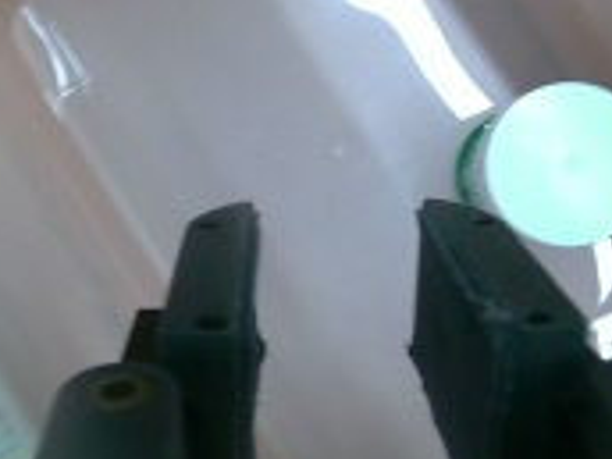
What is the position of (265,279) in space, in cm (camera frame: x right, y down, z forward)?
(-1.3, 1.6, 24.6)

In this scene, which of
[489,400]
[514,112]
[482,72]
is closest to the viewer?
[489,400]

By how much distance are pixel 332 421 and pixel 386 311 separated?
0.128ft

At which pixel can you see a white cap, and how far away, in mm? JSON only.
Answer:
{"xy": [571, 161], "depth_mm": 190}

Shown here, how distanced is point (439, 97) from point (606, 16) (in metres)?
0.056

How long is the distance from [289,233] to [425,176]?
46 millimetres

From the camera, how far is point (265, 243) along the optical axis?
0.807 ft

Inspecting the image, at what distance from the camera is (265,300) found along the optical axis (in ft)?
0.807

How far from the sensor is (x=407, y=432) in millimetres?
247

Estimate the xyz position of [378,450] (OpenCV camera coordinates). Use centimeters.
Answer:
(2.3, 7.0, 24.7)

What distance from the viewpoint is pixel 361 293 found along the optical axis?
0.245 meters

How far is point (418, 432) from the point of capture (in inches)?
9.70

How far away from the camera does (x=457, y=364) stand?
0.089 m

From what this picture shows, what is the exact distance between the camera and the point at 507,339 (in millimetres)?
77

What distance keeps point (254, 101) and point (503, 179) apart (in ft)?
0.295

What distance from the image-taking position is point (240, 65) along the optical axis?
24.6cm

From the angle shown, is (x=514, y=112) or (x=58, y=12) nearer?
(x=514, y=112)

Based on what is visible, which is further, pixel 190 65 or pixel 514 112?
pixel 190 65
